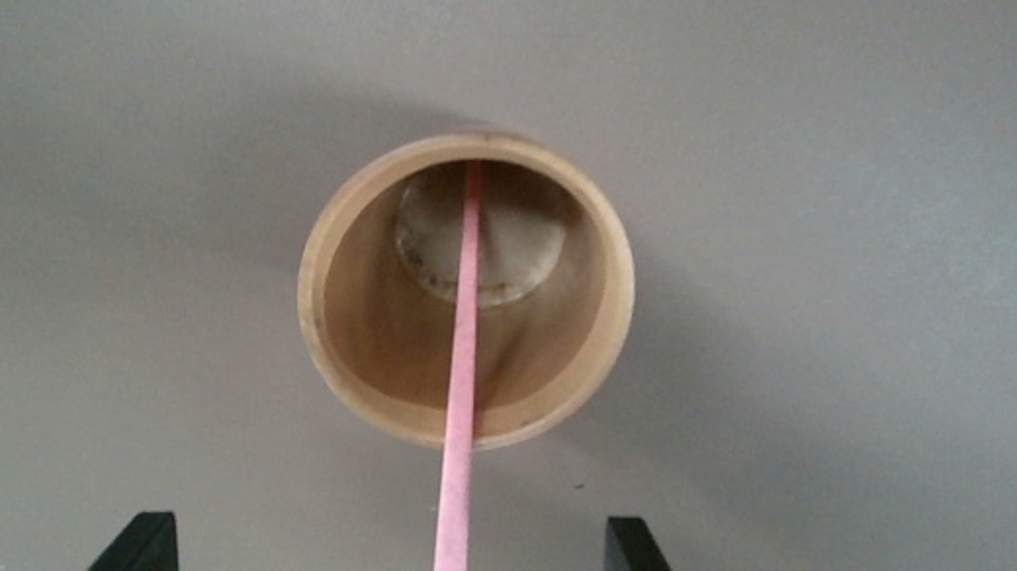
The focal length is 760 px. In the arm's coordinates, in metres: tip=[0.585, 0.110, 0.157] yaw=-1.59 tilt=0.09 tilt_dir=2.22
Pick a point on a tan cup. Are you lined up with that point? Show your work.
Tan cup: pixel (372, 370)
Spot straight below the gripper: (444, 338)
Offset right in the image ≈ -0.012 m
Offset up in the image ≈ 0.022 m (measured in the arm's xy plane; from this camera angle, the point appears below the landing spot)
Image right, in the arm's axes = (cos(yaw), sin(yaw)) = (cos(-1.59), sin(-1.59)) = (-0.019, -1.000)
Image up, in the arm's axes = (-sin(yaw), cos(yaw)) = (1.000, -0.019)
Move = offset right * image right + offset up * image up = -0.012 * (-0.019, -1.000) + 0.022 * (1.000, -0.019) = (0.022, 0.012) m
Target = tip + move = (0.585, 0.110) + (0.022, 0.012) = (0.607, 0.122) m
Distance to move = sqrt(0.022^2 + 0.012^2) = 0.025 m
Lined up (within 0.02 m)? 0.025 >= 0.02, so no
